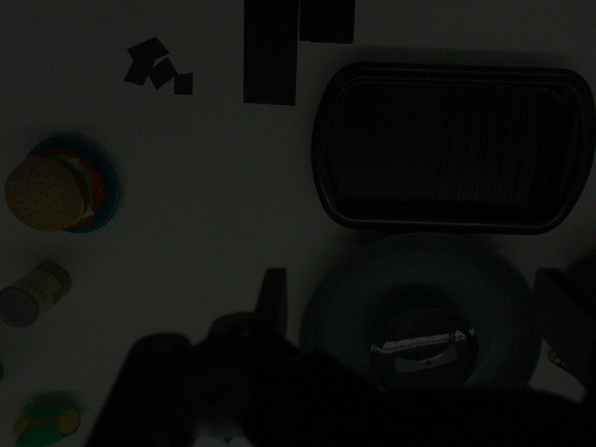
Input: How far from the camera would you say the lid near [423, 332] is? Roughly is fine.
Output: Roughly 0.46 m.
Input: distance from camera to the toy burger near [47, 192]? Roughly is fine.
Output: Its depth is about 0.41 m.
